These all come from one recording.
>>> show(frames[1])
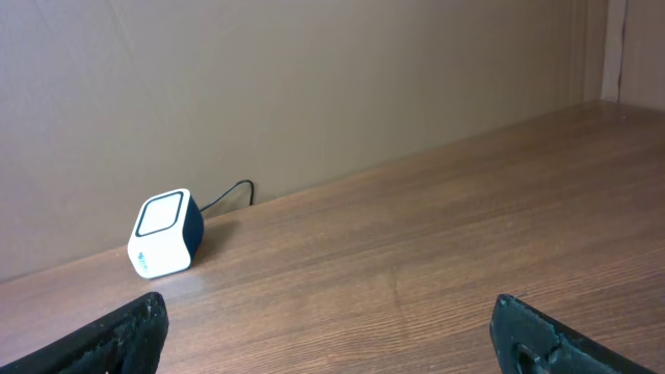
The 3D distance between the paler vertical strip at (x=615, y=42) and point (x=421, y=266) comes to 0.550 metres.
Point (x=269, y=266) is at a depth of 0.451 metres.
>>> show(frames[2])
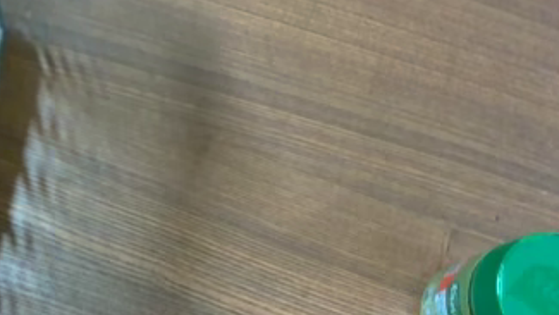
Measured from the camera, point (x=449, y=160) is 0.388 metres away.
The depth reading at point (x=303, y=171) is 0.364 metres.
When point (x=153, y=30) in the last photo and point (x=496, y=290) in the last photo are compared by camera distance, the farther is point (x=153, y=30) in the last photo.
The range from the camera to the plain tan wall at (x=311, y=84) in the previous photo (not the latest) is 0.569 metres.
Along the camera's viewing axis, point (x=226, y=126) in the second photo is 0.365 metres out.
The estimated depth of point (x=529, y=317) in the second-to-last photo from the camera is 0.078 metres.
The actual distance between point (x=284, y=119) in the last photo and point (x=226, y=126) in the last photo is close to 0.040 metres.
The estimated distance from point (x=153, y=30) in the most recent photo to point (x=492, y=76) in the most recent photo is 0.245 metres.
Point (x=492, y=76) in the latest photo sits 0.423 metres from the camera.
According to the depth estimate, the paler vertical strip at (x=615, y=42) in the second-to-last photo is 0.570 metres from the camera.
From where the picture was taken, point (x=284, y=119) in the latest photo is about 0.376 metres away.
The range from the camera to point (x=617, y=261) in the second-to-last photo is 0.300 metres.
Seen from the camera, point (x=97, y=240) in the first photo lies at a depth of 0.664 metres.
